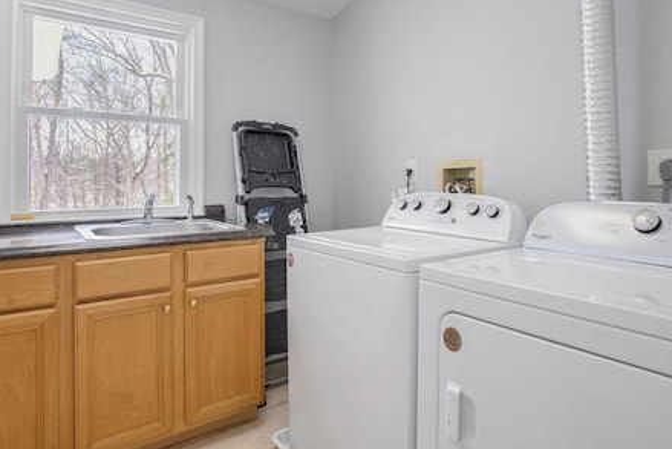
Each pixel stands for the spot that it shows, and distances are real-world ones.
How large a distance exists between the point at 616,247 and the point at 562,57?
83 cm

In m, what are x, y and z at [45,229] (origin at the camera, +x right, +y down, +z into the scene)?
(-1.36, 0.01, 2.02)

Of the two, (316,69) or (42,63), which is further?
(316,69)

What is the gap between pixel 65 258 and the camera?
1.60m

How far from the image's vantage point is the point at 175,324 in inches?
72.7

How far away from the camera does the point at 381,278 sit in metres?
1.26

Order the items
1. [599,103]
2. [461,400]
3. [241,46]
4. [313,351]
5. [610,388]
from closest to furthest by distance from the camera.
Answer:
[610,388], [461,400], [599,103], [313,351], [241,46]

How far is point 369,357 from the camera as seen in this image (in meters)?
1.34

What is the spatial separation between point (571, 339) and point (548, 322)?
0.16 feet

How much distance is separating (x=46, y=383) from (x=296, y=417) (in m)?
0.92

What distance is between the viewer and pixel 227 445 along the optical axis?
6.40ft

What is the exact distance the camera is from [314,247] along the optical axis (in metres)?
1.57

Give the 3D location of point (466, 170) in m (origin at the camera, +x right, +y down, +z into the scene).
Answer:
(0.64, -0.27, 2.01)

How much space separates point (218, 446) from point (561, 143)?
1.94 m

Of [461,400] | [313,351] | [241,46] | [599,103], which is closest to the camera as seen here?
[461,400]

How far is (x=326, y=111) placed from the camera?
2924 mm

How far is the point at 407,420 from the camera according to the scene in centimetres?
122

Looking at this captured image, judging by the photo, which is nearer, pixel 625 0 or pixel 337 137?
pixel 625 0

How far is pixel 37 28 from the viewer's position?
2.02 m

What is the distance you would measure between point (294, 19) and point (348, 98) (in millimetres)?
642

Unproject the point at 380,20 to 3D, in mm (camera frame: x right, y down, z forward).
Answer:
(274, -1249, 2439)

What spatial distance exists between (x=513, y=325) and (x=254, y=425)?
1582 mm

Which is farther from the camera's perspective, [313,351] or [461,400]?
[313,351]
